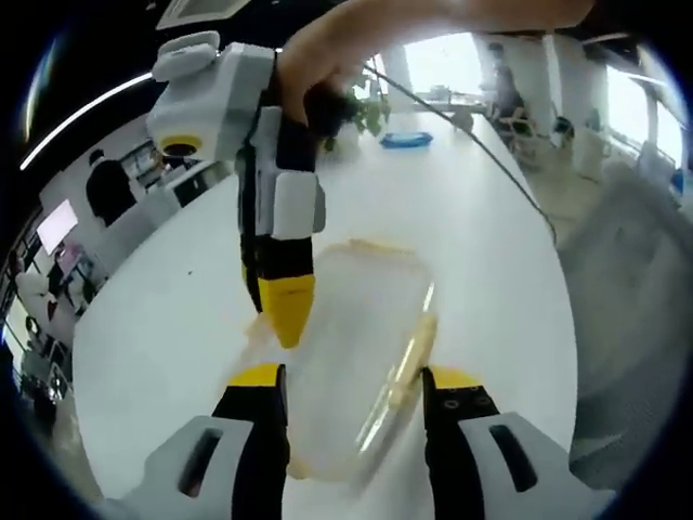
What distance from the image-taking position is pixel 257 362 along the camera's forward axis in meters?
0.21

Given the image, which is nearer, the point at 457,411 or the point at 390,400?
the point at 457,411

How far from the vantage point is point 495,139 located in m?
0.68

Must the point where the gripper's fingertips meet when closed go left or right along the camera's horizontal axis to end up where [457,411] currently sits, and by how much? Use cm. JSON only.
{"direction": "right", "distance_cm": 4.0}

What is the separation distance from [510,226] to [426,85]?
4088 millimetres

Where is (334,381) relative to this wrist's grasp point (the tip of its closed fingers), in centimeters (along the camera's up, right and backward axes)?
(-5.5, -1.4, -5.7)

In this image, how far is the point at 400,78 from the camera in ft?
10.44

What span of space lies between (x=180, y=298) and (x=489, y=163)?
0.76m

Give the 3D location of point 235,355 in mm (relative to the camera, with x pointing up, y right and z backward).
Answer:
(-106, -131, -217)

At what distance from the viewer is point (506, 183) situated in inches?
15.29

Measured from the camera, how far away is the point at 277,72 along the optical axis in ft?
0.26

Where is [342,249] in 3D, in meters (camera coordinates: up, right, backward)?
(0.016, -0.014, -0.322)

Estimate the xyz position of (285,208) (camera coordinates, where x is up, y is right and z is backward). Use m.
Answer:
(0.023, -0.030, -0.097)

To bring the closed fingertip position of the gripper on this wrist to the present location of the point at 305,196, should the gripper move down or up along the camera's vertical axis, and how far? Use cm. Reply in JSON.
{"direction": "up", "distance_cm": 8.0}

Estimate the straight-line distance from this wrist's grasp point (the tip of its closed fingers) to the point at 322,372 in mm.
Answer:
87

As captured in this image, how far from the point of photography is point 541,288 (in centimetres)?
19.4

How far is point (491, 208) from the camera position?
0.33m

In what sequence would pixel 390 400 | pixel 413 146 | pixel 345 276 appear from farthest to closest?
pixel 413 146, pixel 345 276, pixel 390 400

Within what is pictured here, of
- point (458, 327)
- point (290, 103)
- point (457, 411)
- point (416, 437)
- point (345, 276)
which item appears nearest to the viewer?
point (457, 411)

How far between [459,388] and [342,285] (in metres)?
0.20

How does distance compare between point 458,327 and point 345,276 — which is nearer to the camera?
point 458,327

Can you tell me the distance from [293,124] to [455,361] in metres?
0.21

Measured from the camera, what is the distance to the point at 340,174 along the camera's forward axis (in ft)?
1.87

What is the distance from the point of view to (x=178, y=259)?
43.3cm

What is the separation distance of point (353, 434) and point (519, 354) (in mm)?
159

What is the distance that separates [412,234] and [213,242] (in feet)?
1.35

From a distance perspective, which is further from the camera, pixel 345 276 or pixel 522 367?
pixel 345 276
